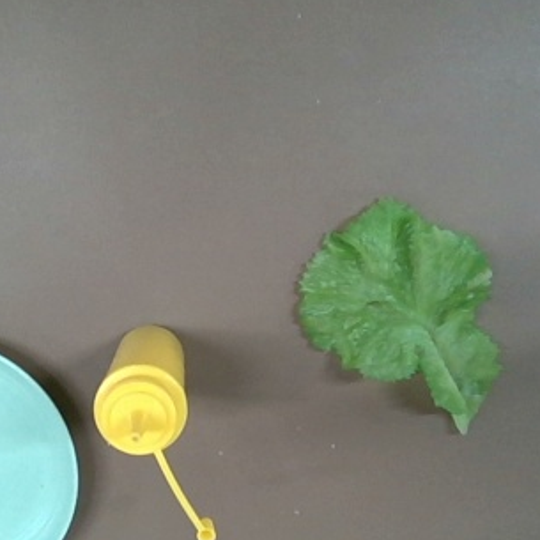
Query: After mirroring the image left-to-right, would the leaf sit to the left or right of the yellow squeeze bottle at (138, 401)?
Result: Left
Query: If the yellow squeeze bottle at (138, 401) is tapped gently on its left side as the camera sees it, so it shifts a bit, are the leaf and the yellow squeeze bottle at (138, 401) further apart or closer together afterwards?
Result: Closer together
